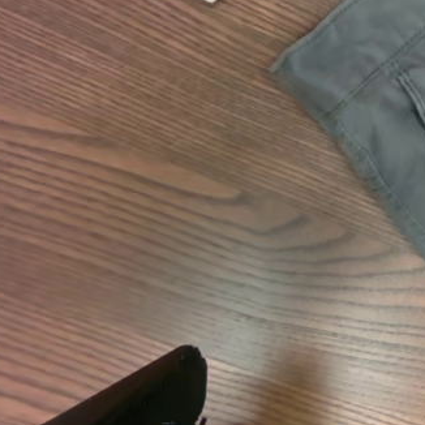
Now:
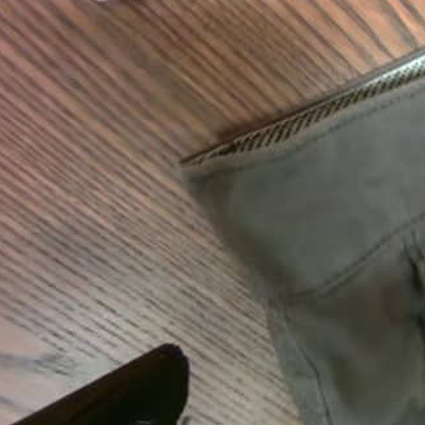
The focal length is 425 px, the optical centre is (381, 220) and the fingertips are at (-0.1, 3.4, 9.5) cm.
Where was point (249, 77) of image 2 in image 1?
[288, 16]
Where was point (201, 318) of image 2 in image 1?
[305, 157]
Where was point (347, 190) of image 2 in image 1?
[348, 50]
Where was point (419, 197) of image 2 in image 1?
[390, 44]
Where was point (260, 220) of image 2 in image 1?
[309, 75]
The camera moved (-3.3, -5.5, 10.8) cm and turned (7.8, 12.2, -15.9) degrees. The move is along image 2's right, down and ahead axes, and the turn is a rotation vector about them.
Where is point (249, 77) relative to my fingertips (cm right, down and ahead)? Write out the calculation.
Same point in image 1: (288, 16)
Lens distortion: small, but there's too little parallax to triangulate reliably
Depth by eye ≈ 12.9 cm
Right of the camera = (x − centre x) × depth ÷ focal length = (249 − 381) × 12.9 ÷ 425 = -4.0 cm
Down from the camera = (y − centre y) × depth ÷ focal length = (77 − 220) × 12.9 ÷ 425 = -4.3 cm
From the fingertips = (right, down, depth) − fingertips = (-4.0, -4.3, 12.9) − (-0.1, 3.4, 9.5) = (-3.9, -7.7, 3.4) cm
If I closed now, would that point be between the fingertips? no
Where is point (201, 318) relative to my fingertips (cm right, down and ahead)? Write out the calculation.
Same point in image 1: (305, 157)
Lens distortion: small
With the camera's turn undone = (305, 157) rotated by (-7.8, -12.2, 15.9) degrees = (223, 181)
Shift in y = 181 − 318 = -137 px
Pixels from centre = 181 − 220 = -39 px
Depth = (focal length × move down − pixels from centre × move ahead) ÷ shift = (425 × (-5.5) − (-39) × 10.8) ÷ (-137) = (-2337.5 − (-421.2)) ÷ (-137) = -1916.3 ÷ (-137) = 14.0 cm
Right of the camera = (x − centre x) × depth ÷ focal length = (201 − 381) × 14.0 ÷ 425 = -5.9 cm
Down from the camera = (y − centre y) × depth ÷ focal length = (318 − 220) × 14.0 ÷ 425 = 3.2 cm
From the fingertips = (right, down, depth) − fingertips = (-5.9, 3.2, 14.0) − (-0.1, 3.4, 9.5) = (-5.8, -0.2, 4.5) cm
If I closed now, would that point be between the fingertips? no
